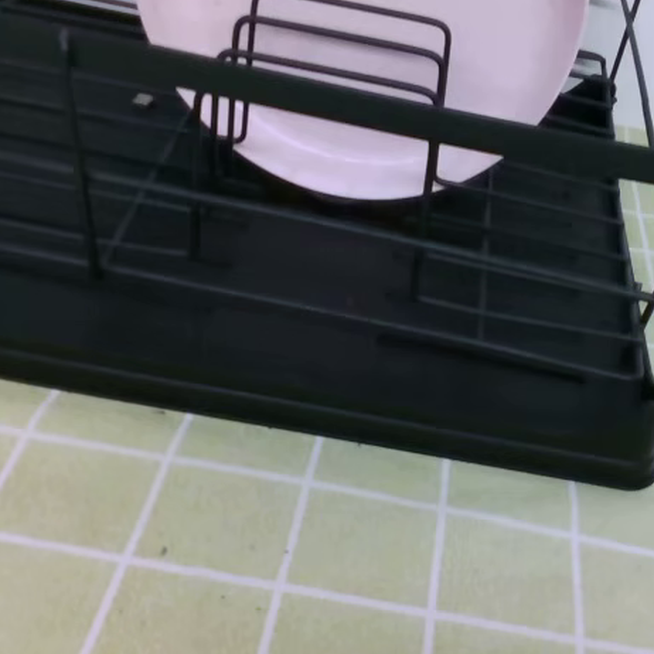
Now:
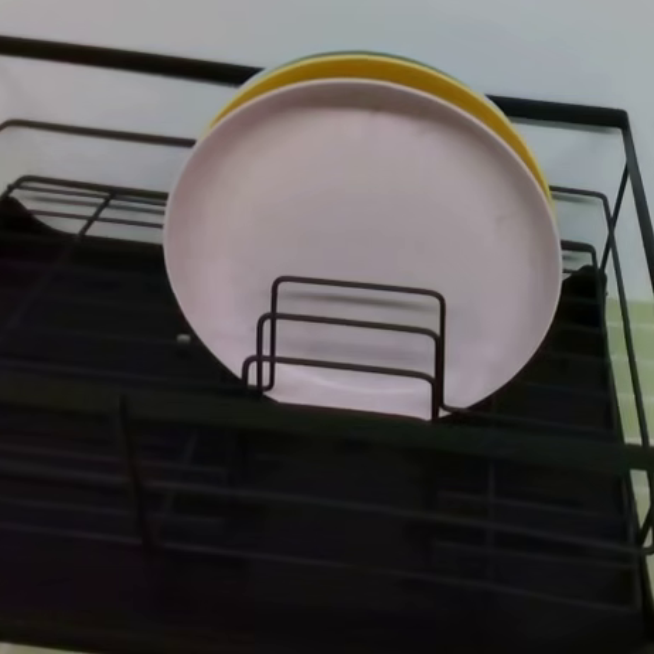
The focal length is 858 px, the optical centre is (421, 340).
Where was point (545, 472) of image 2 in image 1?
[542, 255]
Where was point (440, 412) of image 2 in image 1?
[434, 186]
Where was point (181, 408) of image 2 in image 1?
[143, 61]
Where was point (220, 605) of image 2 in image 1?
[175, 340]
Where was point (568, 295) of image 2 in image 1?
[575, 94]
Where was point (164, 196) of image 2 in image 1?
out of view
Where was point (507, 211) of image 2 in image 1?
out of view
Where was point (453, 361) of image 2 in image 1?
hidden
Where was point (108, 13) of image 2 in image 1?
out of view
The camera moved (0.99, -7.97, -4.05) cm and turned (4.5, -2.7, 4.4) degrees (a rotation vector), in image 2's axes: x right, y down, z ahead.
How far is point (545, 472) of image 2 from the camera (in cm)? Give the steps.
Match in image 1: (542, 255)
Lens distortion: small
Without the rotation = (542, 255) rotated by (-4.5, 2.7, -4.4) degrees = (578, 312)
Parallax in y = 312 - 472 = -160 px
Pixels from centre = 312 - 340 = -28 px
Depth = (focal length * move down - pixels from centre * move ahead) / parallax = (858 * (-7.97) - (-28) * (-4.05)) / (-160) = (-6838.26 - 113.4) / (-160) = -6951.66 / (-160) = 43.4 cm
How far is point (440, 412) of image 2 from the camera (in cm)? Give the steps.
Match in image 1: (434, 186)
Lens distortion: small
Without the rotation = (434, 186) rotated by (-4.5, 2.7, -4.4) degrees = (465, 252)
Parallax in y = 252 - 412 = -160 px
Pixels from centre = 252 - 340 = -88 px
Depth = (focal length * move down - pixels from centre * move ahead) / parallax = (858 * (-7.97) - (-88) * (-4.05)) / (-160) = (-6838.26 - 356.4) / (-160) = -7194.66 / (-160) = 45.0 cm
